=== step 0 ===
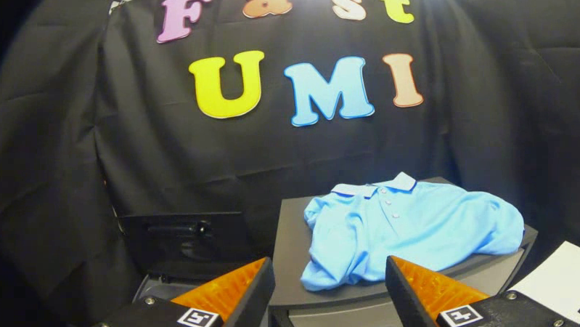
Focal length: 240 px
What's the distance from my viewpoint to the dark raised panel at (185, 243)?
about 51.4 cm
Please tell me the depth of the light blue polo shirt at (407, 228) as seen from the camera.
about 27.6 cm
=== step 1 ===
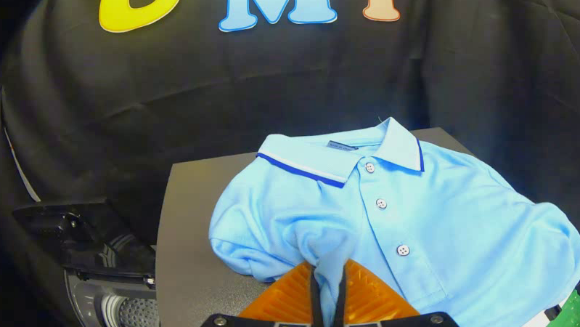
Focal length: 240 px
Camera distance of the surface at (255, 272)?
about 14.7 cm
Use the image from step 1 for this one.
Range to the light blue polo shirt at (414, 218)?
about 16.4 cm
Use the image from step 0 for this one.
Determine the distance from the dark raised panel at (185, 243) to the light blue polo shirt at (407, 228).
about 49.4 cm
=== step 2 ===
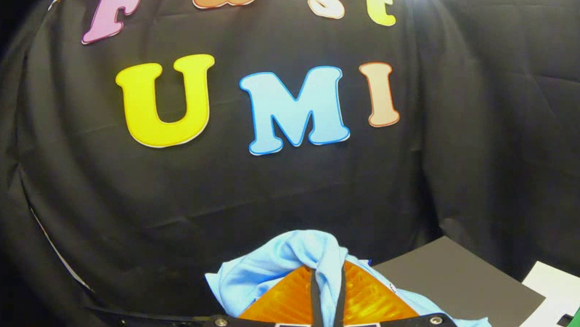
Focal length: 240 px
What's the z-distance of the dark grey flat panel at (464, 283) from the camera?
about 27.9 cm
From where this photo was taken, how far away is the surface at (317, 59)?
about 76.3 cm
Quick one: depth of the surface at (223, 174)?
about 74.5 cm
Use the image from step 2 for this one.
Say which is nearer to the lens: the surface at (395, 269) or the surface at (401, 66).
the surface at (395, 269)
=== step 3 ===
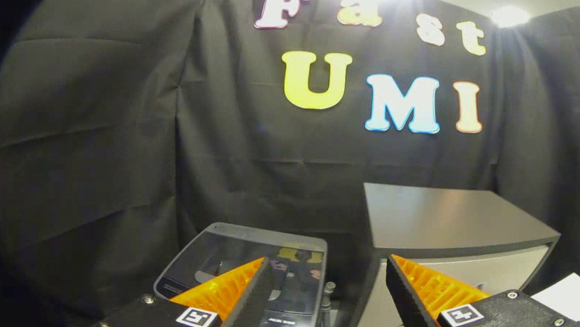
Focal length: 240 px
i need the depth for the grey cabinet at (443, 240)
about 30.7 cm
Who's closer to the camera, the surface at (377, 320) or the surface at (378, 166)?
the surface at (377, 320)
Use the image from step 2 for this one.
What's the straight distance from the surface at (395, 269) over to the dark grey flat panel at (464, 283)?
about 13.9 cm
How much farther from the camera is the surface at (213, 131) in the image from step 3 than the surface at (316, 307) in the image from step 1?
95.8 cm
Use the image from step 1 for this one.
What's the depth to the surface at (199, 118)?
about 69.0 cm
